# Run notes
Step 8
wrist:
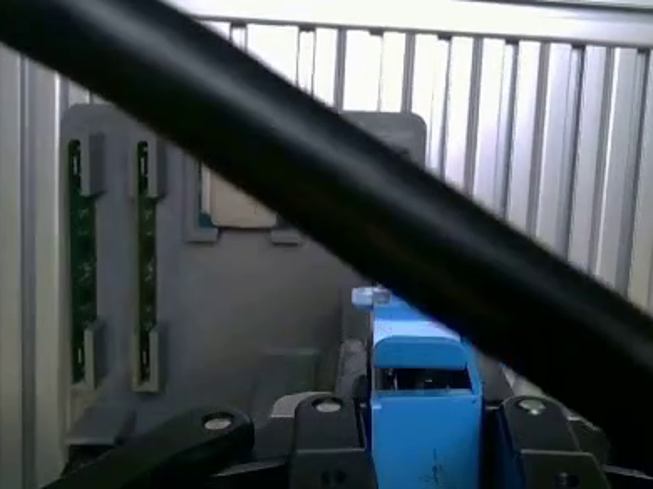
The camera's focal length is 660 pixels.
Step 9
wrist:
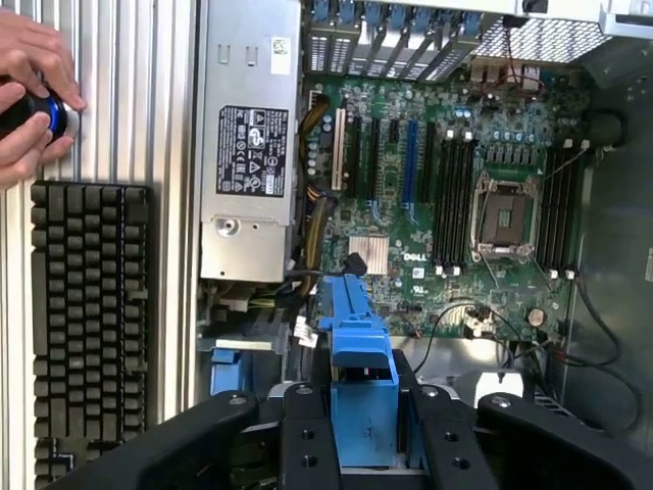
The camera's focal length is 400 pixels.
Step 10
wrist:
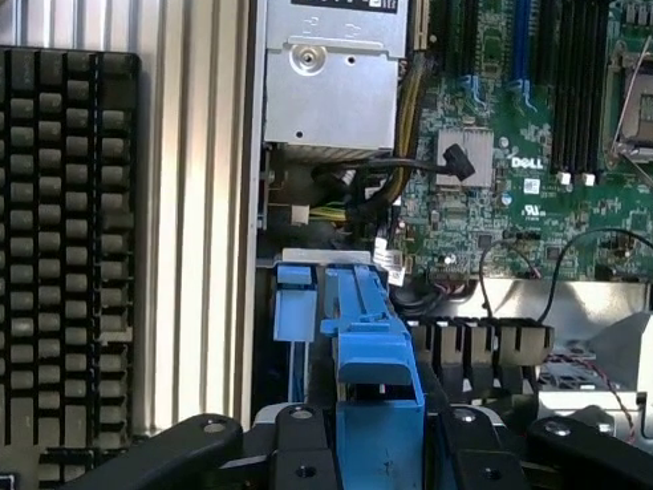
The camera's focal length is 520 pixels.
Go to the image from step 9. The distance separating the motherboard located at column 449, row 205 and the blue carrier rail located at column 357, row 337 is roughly 36.8 centimetres.
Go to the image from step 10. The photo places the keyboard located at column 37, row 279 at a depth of 37.6 centimetres.
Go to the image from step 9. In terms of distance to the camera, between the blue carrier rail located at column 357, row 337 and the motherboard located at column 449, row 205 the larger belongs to the motherboard.
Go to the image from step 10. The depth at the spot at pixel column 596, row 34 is 40.6 centimetres.
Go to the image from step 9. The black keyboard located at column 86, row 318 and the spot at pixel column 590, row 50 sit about 58.4 centimetres from each other.
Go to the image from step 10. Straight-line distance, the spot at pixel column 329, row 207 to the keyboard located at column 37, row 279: 22.0 centimetres.
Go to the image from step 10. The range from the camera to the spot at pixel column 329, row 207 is 33.2 centimetres.
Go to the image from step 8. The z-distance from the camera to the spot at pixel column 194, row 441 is 10.2 centimetres.
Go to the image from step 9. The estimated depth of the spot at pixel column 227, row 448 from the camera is 9.5 centimetres.
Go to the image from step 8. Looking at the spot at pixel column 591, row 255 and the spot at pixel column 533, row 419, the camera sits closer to the spot at pixel column 533, row 419.
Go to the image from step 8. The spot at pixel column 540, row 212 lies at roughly 39.0 centimetres from the camera.
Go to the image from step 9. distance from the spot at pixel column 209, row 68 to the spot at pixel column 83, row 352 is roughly 35.1 centimetres
